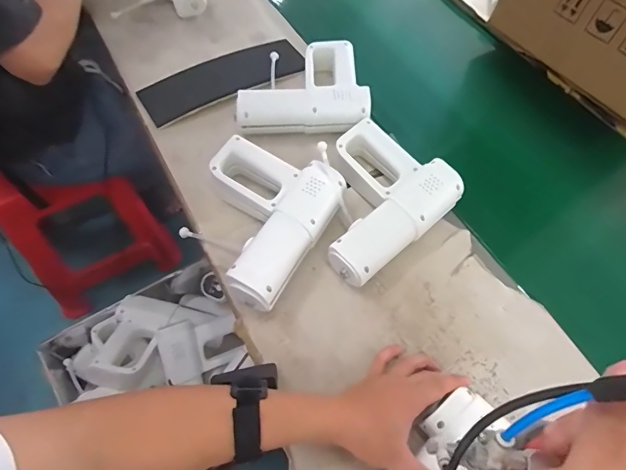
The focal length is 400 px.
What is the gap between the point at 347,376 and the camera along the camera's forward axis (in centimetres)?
47.0

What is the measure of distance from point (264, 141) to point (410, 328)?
37.1 cm

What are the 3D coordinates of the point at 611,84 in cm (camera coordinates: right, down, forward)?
(50.2, -25.4, 68.0)

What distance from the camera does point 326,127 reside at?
0.652 m

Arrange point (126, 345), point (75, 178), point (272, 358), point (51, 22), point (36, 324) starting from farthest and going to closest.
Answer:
point (36, 324) → point (75, 178) → point (126, 345) → point (51, 22) → point (272, 358)

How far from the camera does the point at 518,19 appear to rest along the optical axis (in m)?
0.771

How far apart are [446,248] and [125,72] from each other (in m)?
0.636

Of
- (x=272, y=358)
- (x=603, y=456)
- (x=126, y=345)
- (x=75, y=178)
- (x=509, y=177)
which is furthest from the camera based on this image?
(x=509, y=177)

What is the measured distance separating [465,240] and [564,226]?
483 millimetres

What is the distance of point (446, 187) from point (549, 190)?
52.0cm

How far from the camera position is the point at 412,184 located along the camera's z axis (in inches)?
21.84

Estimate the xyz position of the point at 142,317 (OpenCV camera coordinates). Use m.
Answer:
(-0.336, 0.162, 0.797)

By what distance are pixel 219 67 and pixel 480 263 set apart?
1.803 ft

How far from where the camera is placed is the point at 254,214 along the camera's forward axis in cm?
56.4

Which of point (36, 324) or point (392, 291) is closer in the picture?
point (392, 291)

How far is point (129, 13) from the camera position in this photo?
2.690 ft

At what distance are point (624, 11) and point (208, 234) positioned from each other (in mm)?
714

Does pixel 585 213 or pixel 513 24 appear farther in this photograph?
pixel 585 213

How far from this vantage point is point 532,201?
0.946 m

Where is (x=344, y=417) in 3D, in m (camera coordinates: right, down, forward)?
(0.031, 0.178, 0.394)

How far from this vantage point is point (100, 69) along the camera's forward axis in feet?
3.092

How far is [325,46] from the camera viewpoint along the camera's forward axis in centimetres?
71.8

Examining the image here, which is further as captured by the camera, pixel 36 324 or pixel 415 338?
pixel 36 324
